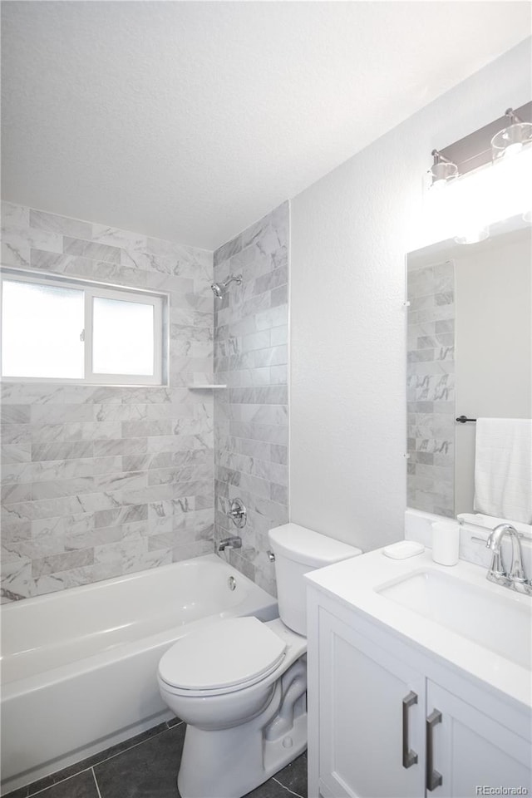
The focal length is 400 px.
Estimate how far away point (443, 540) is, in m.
1.30
